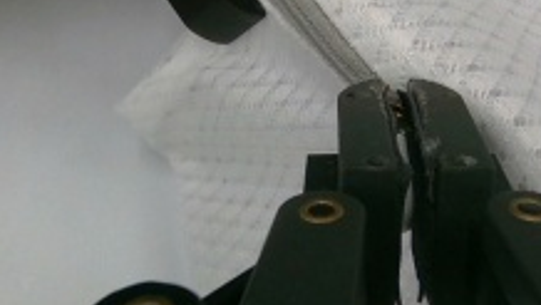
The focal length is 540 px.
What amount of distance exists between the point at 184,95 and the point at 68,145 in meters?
0.053

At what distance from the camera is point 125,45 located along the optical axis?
221mm

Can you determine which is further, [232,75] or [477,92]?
[232,75]

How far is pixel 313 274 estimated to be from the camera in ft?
0.202

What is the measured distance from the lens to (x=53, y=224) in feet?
0.640

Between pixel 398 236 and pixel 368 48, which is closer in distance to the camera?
pixel 398 236

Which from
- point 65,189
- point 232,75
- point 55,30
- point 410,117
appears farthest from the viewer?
point 55,30

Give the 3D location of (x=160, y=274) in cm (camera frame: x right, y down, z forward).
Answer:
(-3.2, 3.6, 17.0)

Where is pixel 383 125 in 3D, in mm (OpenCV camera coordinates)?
(19, -5, 88)

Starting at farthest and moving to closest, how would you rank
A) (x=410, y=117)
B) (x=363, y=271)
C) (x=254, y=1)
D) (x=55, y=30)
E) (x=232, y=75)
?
1. (x=55, y=30)
2. (x=232, y=75)
3. (x=254, y=1)
4. (x=410, y=117)
5. (x=363, y=271)

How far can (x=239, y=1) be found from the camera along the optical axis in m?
0.141

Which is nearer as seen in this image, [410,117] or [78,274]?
[410,117]

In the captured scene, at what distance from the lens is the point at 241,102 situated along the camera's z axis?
0.168 m

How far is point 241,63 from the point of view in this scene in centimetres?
16.7

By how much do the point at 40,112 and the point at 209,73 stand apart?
82 millimetres

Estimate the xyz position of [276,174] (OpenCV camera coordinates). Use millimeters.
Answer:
(3, 7, 165)

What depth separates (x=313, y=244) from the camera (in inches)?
2.62

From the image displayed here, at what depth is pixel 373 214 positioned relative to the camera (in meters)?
0.078

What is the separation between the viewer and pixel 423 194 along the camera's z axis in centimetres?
8.5

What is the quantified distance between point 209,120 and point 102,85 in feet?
0.198
